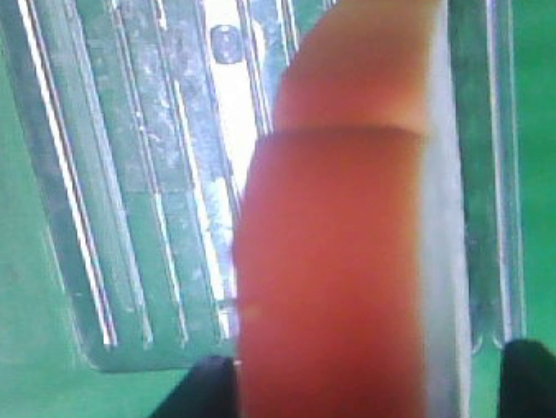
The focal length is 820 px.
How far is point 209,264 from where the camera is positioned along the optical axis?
0.768 ft

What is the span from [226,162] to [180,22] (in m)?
0.04

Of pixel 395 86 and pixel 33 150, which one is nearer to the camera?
pixel 395 86

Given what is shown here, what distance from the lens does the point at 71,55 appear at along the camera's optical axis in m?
0.22

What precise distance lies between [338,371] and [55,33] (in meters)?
0.17

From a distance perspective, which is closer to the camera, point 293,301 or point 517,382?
point 293,301

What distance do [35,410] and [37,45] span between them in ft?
0.38

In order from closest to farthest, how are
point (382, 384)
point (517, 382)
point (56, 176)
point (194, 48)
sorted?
point (382, 384)
point (517, 382)
point (194, 48)
point (56, 176)

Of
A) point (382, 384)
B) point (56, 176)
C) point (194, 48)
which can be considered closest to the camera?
point (382, 384)

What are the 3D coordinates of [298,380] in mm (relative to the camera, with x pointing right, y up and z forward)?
(2, -15, 72)

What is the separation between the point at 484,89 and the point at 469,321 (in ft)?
0.22

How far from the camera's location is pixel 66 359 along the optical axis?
0.26m

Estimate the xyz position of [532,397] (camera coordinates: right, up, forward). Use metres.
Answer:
(0.031, -0.023, 0.098)

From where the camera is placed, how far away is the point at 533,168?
0.680 ft

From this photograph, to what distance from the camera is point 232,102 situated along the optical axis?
0.706 feet

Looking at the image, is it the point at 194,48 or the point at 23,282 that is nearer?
the point at 194,48

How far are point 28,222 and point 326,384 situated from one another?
18.4 centimetres

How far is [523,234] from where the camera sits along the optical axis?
21.5 cm

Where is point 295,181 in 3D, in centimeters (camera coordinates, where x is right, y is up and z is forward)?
(0.2, 0.2, 7.5)

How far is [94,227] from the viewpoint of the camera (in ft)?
0.78

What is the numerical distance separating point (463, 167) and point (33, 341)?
0.14 metres

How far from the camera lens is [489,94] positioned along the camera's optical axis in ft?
0.66

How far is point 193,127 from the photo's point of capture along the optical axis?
220 mm
